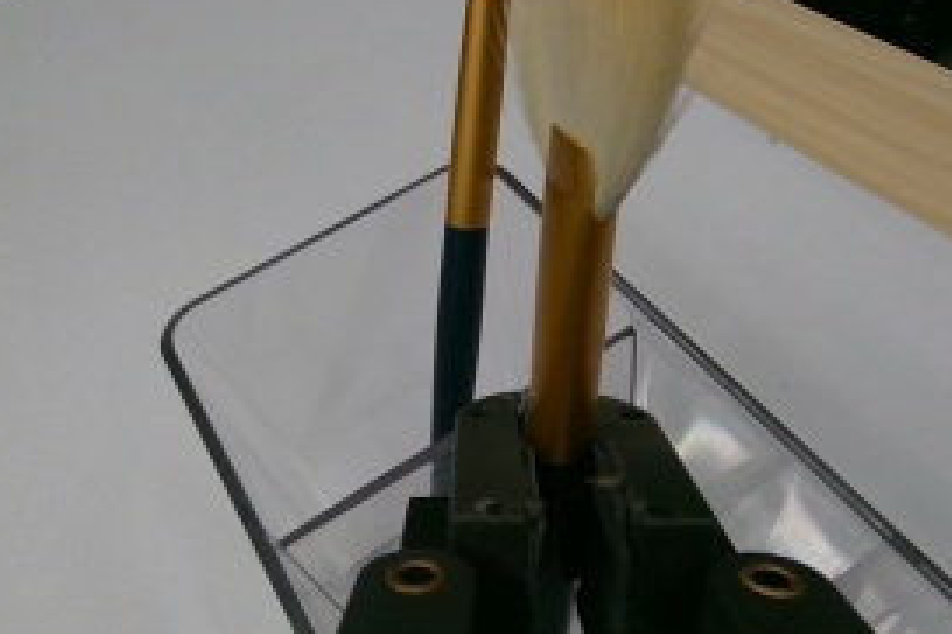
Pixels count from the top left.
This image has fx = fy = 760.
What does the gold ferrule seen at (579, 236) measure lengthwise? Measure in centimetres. 3.7 cm
